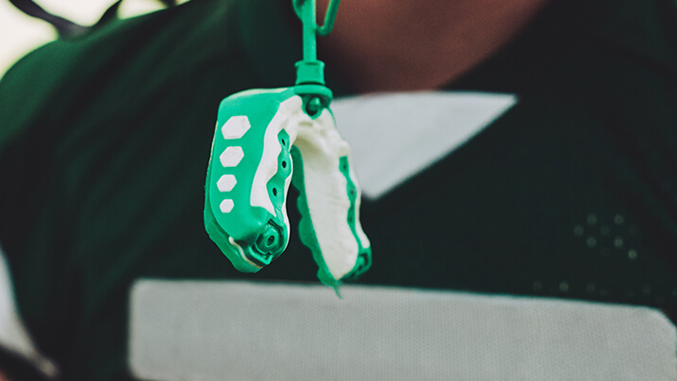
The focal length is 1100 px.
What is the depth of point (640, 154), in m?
0.51
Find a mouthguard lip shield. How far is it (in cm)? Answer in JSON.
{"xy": [269, 176], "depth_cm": 36.8}
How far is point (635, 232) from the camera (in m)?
0.51
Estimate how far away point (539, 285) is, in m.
0.52
